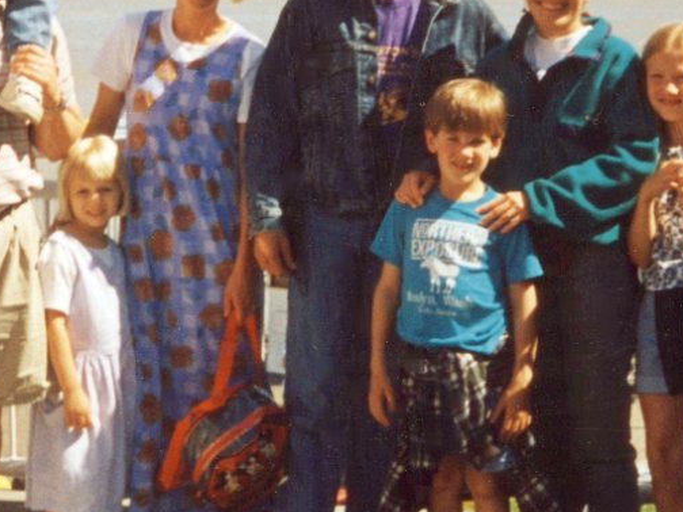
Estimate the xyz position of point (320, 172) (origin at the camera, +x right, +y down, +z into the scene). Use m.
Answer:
(-0.05, -0.21, 4.09)

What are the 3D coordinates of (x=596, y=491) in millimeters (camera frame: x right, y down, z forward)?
(630, 580, 3977)

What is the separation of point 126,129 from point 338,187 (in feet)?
2.05

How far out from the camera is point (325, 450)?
13.9 feet

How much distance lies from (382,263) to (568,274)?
0.47 m

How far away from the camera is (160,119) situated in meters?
4.20

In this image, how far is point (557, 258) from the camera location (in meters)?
3.93

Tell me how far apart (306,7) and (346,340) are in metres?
0.85

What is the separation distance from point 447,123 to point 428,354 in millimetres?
549

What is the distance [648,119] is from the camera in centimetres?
385

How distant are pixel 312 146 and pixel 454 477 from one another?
901 mm

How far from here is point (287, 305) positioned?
4.27 meters

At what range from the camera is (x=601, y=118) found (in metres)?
3.86

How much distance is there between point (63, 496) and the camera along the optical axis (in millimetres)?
4251

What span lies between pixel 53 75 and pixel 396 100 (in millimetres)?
848

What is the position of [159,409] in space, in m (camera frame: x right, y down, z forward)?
(-0.48, 0.41, 4.33)

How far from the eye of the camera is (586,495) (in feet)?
13.3

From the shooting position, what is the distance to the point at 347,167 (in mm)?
4074
